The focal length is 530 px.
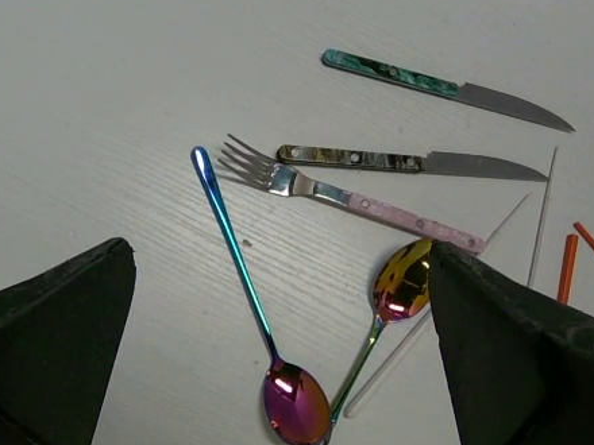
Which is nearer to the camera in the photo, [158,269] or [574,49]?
[158,269]

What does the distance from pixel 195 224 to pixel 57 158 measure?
9.9 cm

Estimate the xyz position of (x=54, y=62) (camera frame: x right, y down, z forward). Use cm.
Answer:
(-16.4, -10.8, 35.2)

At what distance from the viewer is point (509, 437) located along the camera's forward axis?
9.3 cm

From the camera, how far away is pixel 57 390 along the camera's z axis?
0.106 m

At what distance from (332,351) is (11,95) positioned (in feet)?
0.900

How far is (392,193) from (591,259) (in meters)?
0.187

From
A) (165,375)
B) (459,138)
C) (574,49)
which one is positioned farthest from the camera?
(574,49)

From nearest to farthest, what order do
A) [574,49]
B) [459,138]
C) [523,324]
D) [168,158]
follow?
[523,324]
[168,158]
[459,138]
[574,49]

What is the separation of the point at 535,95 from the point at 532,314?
16.68 inches

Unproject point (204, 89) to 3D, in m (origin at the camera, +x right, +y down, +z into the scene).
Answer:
(-0.066, -0.096, 0.377)

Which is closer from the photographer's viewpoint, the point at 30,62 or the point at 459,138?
the point at 30,62

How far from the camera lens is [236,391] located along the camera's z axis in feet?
1.141

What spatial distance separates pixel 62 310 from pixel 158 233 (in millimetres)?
248

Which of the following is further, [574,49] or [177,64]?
[574,49]

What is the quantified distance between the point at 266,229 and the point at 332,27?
6.82 inches

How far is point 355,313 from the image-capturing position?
1.243 feet

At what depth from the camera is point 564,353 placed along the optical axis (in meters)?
0.073

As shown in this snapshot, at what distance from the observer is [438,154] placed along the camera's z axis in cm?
41.7

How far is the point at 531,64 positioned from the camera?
0.463 metres

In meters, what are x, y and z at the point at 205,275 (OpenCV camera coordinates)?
(-0.060, 0.035, 0.355)

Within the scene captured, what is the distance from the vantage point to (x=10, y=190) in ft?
1.088

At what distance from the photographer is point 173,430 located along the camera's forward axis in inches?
13.14
